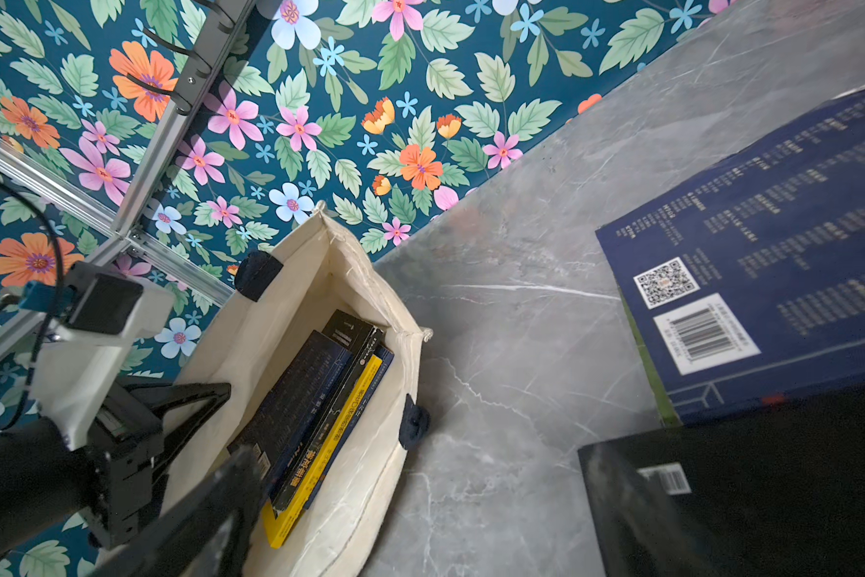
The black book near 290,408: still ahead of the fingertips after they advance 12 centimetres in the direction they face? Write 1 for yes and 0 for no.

1

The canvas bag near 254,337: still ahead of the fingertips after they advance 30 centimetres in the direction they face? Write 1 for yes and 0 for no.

0

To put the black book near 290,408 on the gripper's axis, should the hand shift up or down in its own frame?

down

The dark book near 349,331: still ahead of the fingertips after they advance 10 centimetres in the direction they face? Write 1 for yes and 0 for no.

1

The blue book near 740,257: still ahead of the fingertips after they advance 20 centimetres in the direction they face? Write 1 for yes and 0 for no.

0

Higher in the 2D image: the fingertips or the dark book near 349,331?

the dark book near 349,331

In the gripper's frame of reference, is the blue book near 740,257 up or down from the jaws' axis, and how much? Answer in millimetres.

22 millimetres up

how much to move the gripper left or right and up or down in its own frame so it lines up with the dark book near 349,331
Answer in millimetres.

84 millimetres left, 152 millimetres down

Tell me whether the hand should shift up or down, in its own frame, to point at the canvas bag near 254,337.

down

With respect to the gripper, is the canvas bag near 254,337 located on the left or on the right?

left

